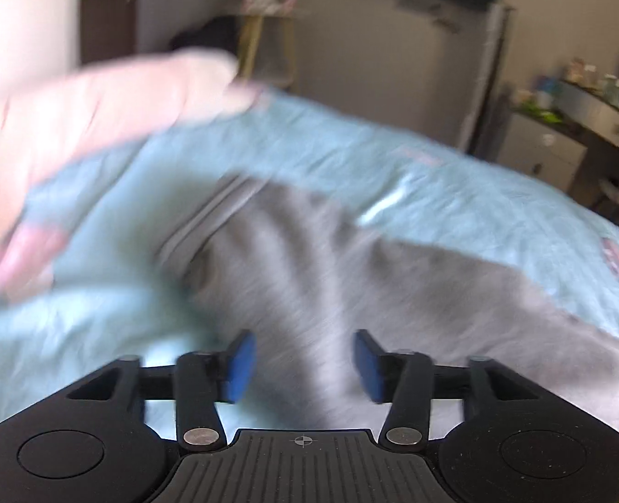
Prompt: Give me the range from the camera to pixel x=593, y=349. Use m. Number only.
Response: 0.234

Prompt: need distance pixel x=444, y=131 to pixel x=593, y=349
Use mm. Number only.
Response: 1757

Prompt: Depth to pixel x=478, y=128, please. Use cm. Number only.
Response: 144.8

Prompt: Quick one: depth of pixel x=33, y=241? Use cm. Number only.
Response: 28.1

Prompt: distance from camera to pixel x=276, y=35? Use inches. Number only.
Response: 68.2

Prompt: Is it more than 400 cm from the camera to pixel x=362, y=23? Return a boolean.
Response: False

